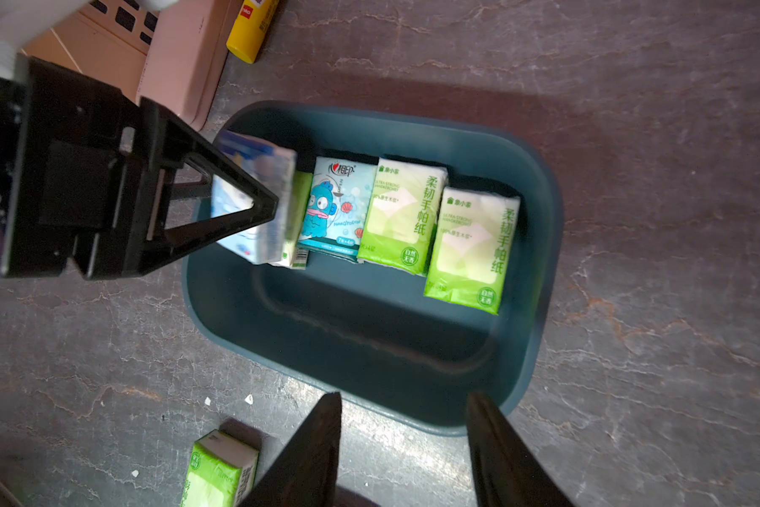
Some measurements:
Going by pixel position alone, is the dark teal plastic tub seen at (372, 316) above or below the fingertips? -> above
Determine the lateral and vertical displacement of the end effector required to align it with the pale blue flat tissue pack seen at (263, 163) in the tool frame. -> left by 100 millimeters; up by 47 millimeters
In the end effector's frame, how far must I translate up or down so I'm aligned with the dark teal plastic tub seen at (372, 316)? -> down by 64 millimeters
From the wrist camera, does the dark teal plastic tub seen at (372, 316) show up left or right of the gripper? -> left
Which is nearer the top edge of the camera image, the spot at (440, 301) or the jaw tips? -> the spot at (440, 301)
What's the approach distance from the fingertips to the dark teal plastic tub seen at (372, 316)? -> ~125 millimeters
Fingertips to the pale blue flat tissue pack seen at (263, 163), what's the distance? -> ~182 millimeters
